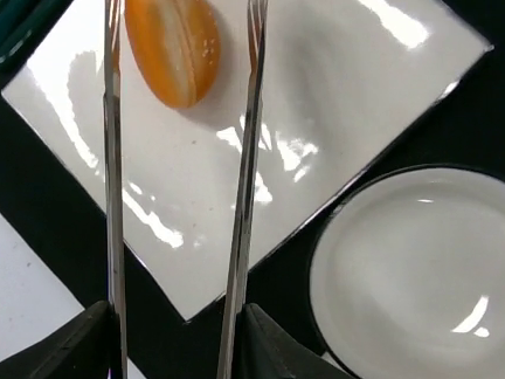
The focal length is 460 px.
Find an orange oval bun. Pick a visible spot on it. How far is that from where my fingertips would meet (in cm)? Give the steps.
Where the fingertips would meet: at (175, 313), depth ≈ 14.9 cm
Orange oval bun: at (172, 36), depth ≈ 23.9 cm
Forward = object depth − fingertip depth = 23.9 − 14.9 = 9.0 cm
Right of the fingertips ≈ -0.5 cm
Down from the fingertips ≈ -13.2 cm
Straight-line distance = √(forward² + right² + down²) = √(9.0² + (-0.5)² + (-13.2)²) = 16.0 cm
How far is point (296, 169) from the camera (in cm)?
25.6
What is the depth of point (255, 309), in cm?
13.6
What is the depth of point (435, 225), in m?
0.222
